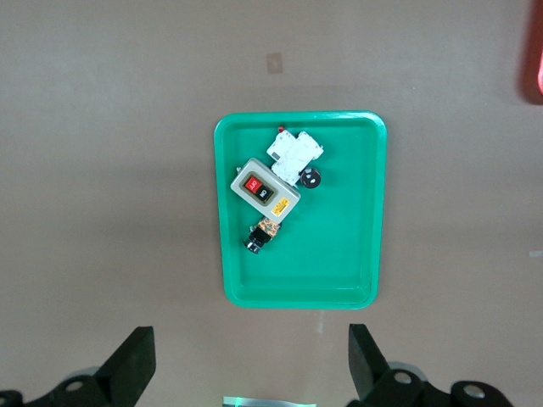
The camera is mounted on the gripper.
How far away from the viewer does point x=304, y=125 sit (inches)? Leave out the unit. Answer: 20.3
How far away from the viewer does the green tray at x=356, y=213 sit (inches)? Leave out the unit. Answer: 21.7
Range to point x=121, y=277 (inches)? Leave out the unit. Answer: 24.2
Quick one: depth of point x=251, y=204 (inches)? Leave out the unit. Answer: 19.9
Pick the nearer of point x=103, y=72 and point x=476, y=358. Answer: point x=103, y=72
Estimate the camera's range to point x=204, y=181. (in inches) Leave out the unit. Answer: 21.9
